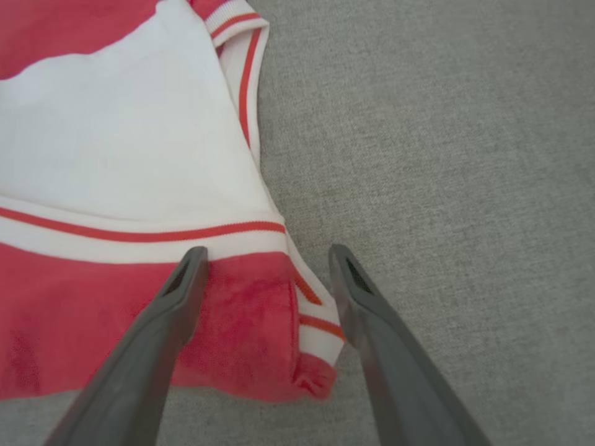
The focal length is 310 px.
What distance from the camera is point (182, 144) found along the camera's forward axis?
121 millimetres

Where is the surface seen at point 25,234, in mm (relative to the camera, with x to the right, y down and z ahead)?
(-109, 5, 112)

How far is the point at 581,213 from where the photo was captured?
122 millimetres

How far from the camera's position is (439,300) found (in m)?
0.112

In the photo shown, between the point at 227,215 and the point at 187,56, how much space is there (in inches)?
3.12

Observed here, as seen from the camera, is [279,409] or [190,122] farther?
[190,122]

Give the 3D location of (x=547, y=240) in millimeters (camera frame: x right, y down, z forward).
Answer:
(94, 7, 118)

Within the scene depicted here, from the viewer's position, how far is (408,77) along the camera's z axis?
0.141 m

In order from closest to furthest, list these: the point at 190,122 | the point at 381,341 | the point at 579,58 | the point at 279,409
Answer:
1. the point at 381,341
2. the point at 279,409
3. the point at 190,122
4. the point at 579,58

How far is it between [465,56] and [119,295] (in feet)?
0.600

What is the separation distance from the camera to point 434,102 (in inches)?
5.38

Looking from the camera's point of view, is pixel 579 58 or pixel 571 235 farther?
pixel 579 58

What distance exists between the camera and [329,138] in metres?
0.131

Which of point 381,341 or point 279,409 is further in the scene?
point 279,409

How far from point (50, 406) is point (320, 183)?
0.437 ft

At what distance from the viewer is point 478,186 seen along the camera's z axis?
124 millimetres

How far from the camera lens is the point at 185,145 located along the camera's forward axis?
4.77 inches

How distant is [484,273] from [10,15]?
0.266 metres

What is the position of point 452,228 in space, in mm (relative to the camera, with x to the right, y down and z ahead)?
(59, 2, 119)

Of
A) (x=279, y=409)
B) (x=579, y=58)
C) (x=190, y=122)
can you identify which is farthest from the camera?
(x=579, y=58)

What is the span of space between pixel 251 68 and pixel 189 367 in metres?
0.128

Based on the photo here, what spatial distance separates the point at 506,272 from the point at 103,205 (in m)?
0.155

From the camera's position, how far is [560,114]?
13.6 cm
